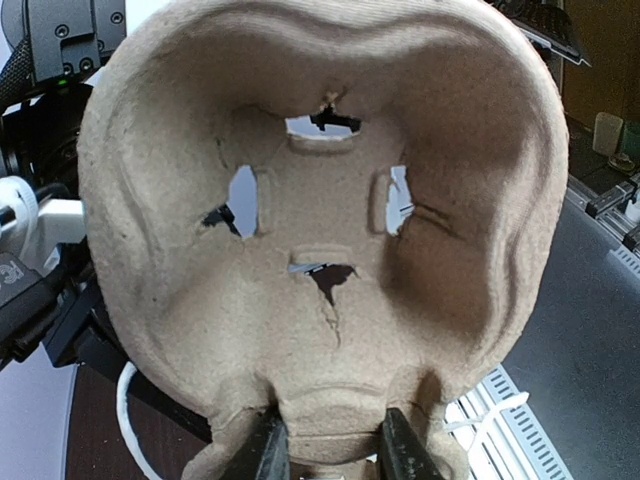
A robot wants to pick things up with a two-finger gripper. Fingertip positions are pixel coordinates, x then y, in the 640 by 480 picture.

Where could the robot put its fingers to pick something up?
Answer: [[484, 404], [497, 433]]

